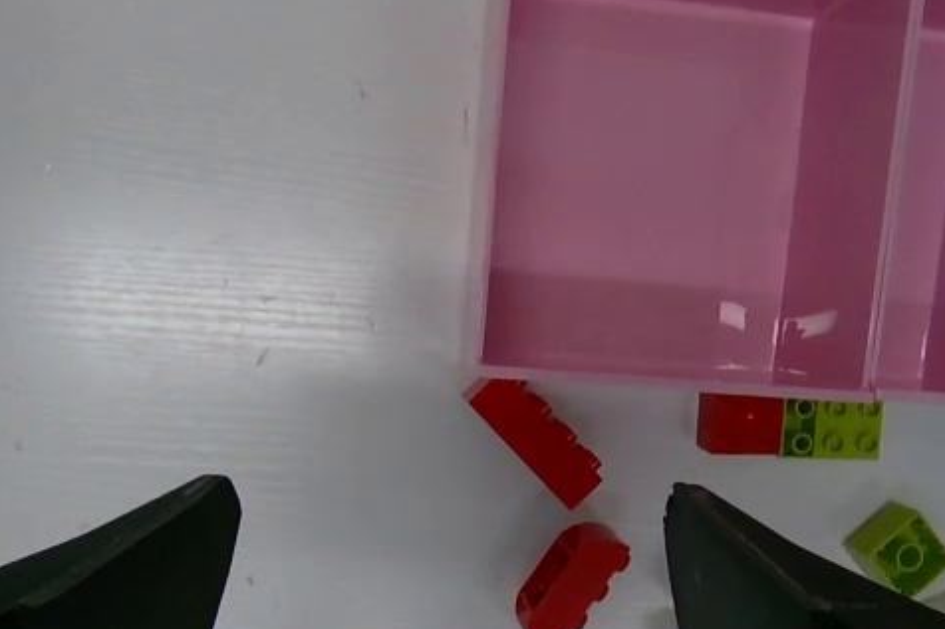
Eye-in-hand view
1. If a cursor moved straight across the picture from right to left, would it pass the lime brick at (898,550) before the long red lego at (519,413)?
yes
2. If a line-scan sensor read this frame column by column starting from the right edge, which would it capture first, the lime brick at (898,550) or the long red lego at (519,413)?
the lime brick
3. For someone facing the lens head-on, which arm, left or right, would have to reach across their body to touch the pink container at (713,90)?
right
4. Viewed upside down, would the lime brick at (898,550) look higher in the photo than the long red lego at (519,413)?
yes
